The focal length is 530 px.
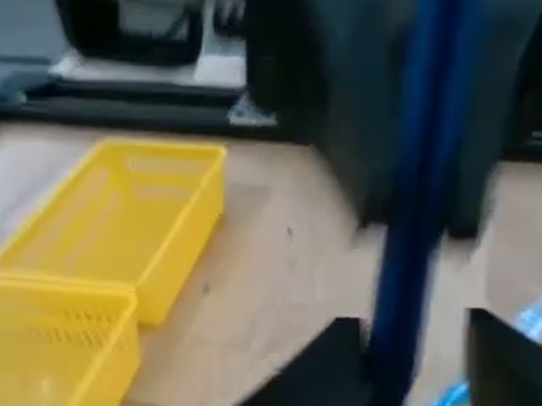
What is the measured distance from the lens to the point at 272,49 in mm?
130

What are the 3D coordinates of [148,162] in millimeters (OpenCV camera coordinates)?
(-98, -32, 465)

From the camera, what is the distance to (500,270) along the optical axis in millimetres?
366

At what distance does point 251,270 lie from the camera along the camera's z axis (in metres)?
0.410

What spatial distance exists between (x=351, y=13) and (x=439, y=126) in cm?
3.6

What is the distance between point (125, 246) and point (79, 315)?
10.7cm

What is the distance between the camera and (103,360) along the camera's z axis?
0.299 m

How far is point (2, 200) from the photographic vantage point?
1.746 ft

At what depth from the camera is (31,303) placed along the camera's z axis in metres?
0.358

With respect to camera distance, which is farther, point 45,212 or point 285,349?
point 45,212

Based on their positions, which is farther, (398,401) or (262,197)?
(262,197)

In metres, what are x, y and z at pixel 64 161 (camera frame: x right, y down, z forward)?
(-0.200, -0.040, 0.571)

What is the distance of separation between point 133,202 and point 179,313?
0.436 feet

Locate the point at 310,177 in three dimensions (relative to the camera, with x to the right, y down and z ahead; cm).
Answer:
(3.7, -2.3, 48.8)

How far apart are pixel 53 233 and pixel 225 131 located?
198 mm

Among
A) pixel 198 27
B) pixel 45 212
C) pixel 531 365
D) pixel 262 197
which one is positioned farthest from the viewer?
pixel 262 197

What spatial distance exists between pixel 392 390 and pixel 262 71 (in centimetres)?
8.4

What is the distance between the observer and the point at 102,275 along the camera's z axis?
0.429 metres

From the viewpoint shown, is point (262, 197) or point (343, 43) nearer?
point (343, 43)

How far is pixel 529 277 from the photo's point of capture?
355mm

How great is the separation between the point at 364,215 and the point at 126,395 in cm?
29.4

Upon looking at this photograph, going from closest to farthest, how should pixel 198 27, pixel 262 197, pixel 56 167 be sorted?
pixel 198 27, pixel 262 197, pixel 56 167

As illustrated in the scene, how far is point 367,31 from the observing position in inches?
4.24
